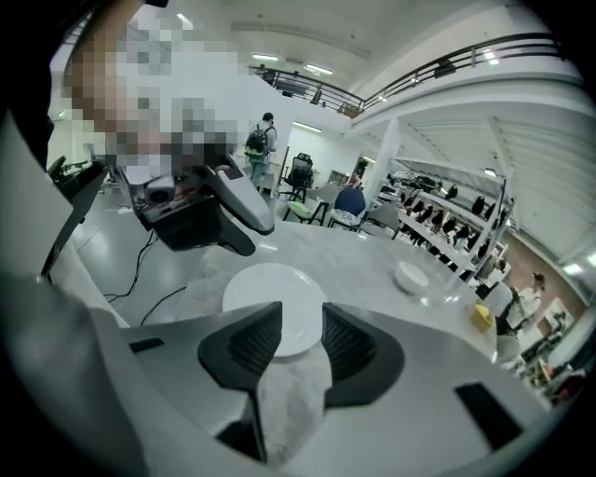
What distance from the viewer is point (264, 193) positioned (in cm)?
321.0

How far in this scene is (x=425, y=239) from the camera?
1.668 metres

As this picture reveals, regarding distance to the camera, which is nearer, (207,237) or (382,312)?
(207,237)

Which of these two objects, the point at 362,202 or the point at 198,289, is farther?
the point at 362,202

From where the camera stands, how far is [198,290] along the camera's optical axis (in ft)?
0.579

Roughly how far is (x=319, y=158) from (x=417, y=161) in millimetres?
3917

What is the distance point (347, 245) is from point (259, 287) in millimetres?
337

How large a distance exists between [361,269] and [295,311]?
238 mm

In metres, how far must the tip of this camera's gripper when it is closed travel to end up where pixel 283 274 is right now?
0.146

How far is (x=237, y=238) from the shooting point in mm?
168

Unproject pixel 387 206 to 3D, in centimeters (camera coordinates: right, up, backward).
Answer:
(119.3, 39.5, -175.8)

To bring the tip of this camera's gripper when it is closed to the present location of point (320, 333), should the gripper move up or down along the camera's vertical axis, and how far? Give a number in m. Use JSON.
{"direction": "down", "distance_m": 0.080}

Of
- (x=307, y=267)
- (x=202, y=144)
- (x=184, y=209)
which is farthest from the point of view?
(x=307, y=267)

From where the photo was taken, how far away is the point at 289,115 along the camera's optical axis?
2.645m

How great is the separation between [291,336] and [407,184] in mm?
2168

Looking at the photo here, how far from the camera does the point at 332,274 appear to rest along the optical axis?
0.307m

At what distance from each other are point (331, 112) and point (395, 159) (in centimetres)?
310.3

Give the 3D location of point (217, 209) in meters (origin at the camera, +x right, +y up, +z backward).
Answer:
(-0.111, 0.034, -0.167)

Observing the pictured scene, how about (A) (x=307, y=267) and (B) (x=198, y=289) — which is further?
(A) (x=307, y=267)

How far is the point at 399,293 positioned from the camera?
30.6 centimetres

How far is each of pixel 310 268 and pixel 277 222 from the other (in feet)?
0.703

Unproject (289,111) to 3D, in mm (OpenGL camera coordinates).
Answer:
(-289, 2814, -2594)

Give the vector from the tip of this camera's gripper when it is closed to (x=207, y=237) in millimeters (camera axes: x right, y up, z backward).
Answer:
(-102, 50, -38)

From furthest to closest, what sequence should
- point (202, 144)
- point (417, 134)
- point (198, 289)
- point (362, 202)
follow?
point (417, 134) > point (362, 202) > point (198, 289) > point (202, 144)

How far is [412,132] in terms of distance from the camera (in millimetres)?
2178

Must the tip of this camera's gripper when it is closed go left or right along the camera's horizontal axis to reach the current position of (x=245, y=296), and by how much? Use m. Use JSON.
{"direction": "left", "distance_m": 0.077}

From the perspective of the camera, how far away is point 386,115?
2.051 metres
